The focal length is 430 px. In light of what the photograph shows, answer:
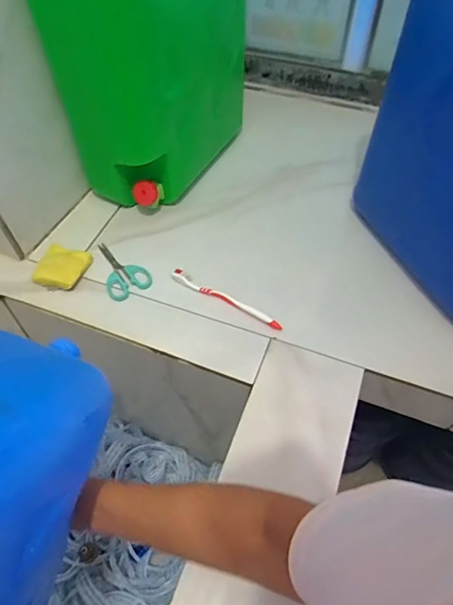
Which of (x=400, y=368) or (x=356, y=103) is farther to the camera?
(x=356, y=103)

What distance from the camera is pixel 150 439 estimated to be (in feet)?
2.763

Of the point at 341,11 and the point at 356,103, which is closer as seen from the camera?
the point at 341,11

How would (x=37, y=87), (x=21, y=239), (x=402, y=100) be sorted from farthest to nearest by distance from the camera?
(x=21, y=239)
(x=37, y=87)
(x=402, y=100)

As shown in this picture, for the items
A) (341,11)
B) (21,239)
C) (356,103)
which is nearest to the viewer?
(21,239)

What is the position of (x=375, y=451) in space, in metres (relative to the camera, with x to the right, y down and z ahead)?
(0.394, 0.394, 1.128)

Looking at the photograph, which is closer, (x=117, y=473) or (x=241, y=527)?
(x=241, y=527)

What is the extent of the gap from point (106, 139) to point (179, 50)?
0.527 ft

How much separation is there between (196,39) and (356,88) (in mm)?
422

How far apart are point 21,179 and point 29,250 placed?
4.41 inches

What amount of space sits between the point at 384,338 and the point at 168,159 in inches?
18.09

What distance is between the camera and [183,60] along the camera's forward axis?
56.4 centimetres

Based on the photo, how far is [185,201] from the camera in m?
0.743

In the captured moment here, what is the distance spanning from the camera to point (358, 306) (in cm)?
74.7

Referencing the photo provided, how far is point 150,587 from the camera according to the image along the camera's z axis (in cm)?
71.5

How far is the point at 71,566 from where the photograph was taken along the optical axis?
71.7cm

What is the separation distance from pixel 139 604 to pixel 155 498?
436 millimetres

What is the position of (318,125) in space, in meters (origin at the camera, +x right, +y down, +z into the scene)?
(0.203, -0.393, 0.940)

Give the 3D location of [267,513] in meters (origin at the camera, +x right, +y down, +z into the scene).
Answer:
(0.034, 0.174, 0.352)

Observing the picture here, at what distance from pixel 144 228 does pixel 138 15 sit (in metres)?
0.331

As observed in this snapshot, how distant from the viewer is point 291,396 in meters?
0.528

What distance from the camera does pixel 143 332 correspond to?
61.9 cm

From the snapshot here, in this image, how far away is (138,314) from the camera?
2.044 feet
